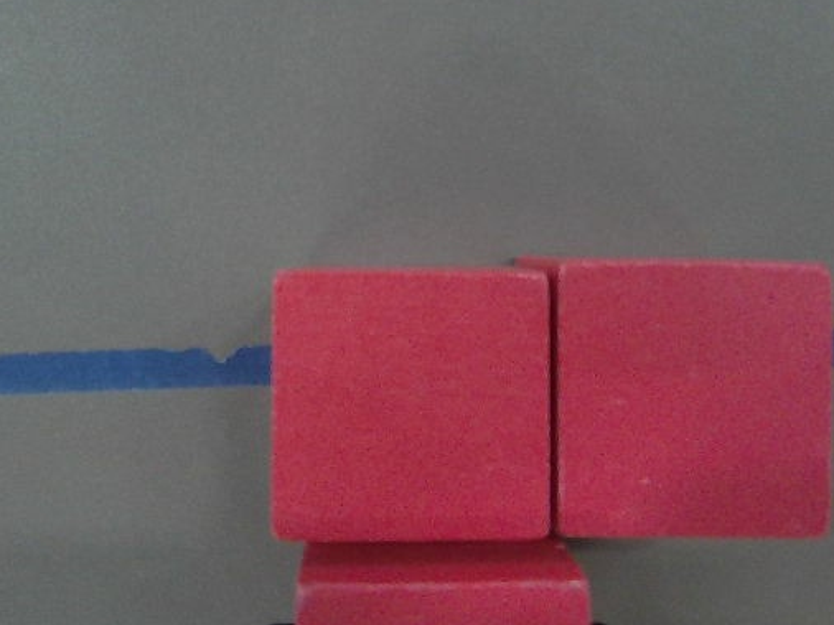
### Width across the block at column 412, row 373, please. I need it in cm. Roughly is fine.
5

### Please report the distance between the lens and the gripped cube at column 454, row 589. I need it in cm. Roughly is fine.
13

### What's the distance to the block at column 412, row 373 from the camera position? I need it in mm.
140

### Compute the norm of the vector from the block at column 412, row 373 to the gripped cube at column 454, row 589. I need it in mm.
37

